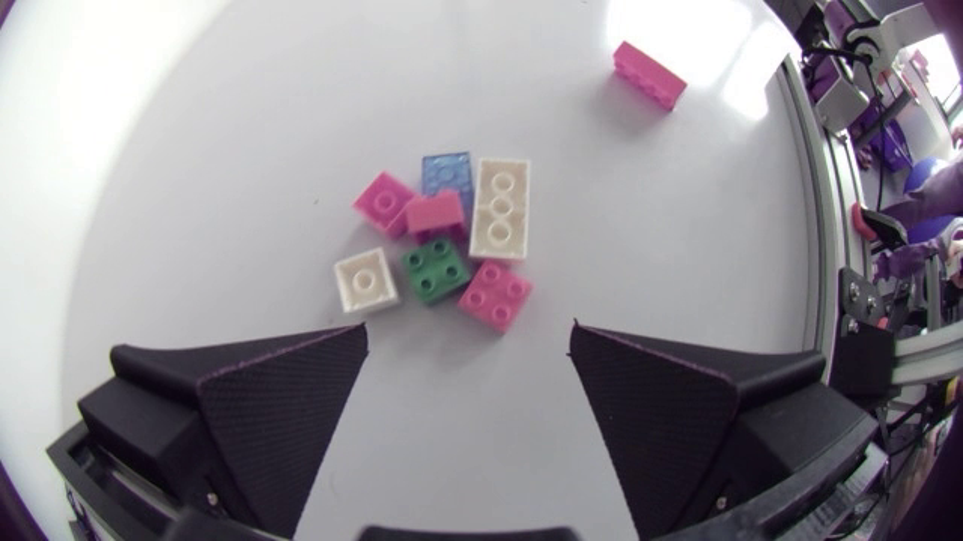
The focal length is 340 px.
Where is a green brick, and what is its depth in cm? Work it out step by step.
Position in the image: (437, 269)
Endpoints: (411, 283), (459, 257)
Span in the image = sqrt((459 - 411)^2 + (283 - 257)^2) = 55 px
Physical span: about 3.1 cm
Depth = focal length * physical span / span in the image = 340 * 3.1 / 55 = 19.2 cm
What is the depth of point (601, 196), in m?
0.22
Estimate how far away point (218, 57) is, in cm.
33.2
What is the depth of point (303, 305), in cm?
21.3
